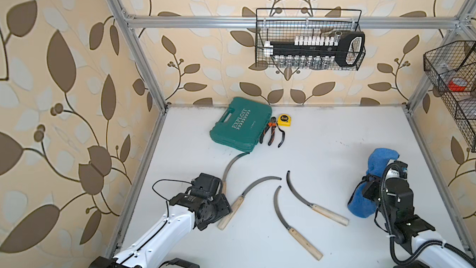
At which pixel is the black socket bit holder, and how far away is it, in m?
(347, 48), 0.855 m
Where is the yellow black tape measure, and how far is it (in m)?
(284, 120), 1.153 m
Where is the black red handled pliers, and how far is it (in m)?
(273, 124), 1.145 m
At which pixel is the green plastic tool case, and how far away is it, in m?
(241, 125), 1.091 m
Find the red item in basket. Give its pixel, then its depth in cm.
(458, 83), 82.2 cm
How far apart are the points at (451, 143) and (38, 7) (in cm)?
134.8
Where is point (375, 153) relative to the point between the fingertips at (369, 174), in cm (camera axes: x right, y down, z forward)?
1.3, -7.3, -1.8
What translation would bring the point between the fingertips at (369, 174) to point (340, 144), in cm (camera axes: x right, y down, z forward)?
-3.8, -9.2, 22.2
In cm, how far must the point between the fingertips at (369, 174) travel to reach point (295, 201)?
27.3
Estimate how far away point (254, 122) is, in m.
1.10
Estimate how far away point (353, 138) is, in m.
1.11
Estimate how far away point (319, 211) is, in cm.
90.0
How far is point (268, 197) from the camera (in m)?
0.94
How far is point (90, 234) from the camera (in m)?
0.80
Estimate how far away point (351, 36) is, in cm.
81.9
